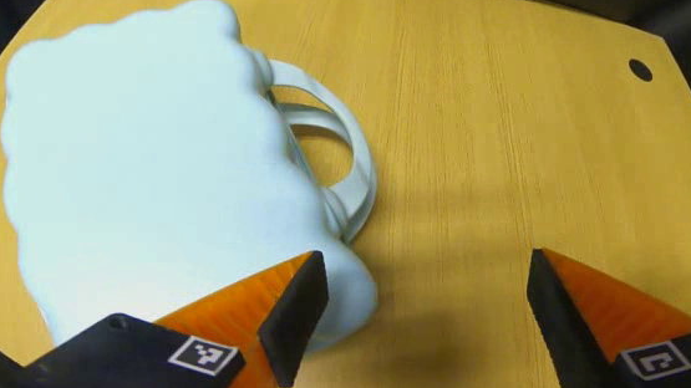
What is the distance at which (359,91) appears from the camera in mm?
423

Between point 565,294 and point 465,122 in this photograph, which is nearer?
point 565,294

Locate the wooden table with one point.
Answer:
[511, 143]

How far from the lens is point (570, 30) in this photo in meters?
0.51

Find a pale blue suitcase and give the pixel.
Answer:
[137, 168]

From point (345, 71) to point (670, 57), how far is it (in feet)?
2.05

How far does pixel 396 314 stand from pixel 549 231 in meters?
0.18

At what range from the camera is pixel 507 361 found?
315 millimetres

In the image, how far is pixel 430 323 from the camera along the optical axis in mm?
329

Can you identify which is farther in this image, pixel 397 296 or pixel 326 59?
pixel 326 59

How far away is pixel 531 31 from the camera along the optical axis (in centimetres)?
49.8

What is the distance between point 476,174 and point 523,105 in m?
0.14

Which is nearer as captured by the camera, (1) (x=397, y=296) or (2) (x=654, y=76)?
(1) (x=397, y=296)

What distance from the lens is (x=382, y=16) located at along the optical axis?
1.566 ft

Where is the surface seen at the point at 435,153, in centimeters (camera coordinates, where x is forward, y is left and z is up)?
(39.9, -9.2, 4.6)

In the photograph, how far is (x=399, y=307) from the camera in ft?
1.09

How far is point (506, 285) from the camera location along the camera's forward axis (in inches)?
13.62

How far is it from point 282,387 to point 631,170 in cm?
48.3

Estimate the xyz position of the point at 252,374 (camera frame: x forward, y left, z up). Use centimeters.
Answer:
(9.6, 2.7, -5.6)
